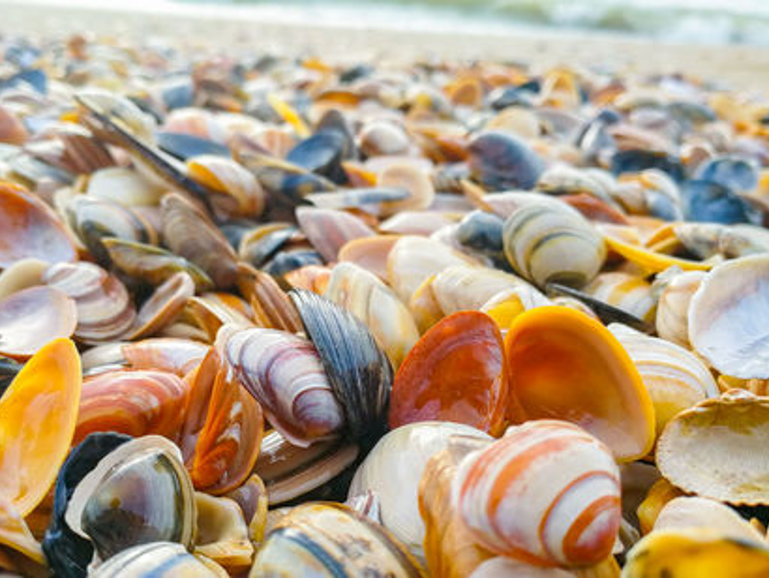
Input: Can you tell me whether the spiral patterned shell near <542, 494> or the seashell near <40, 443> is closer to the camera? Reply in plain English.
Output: Out of the spiral patterned shell near <542, 494> and the seashell near <40, 443>, closest to the camera is the spiral patterned shell.
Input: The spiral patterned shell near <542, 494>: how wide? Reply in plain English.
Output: In reality, the spiral patterned shell near <542, 494> is 2.1 centimetres wide.
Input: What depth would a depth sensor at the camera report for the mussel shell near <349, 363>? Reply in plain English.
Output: From where the picture was taken, the mussel shell near <349, 363> is about 17.0 centimetres away.
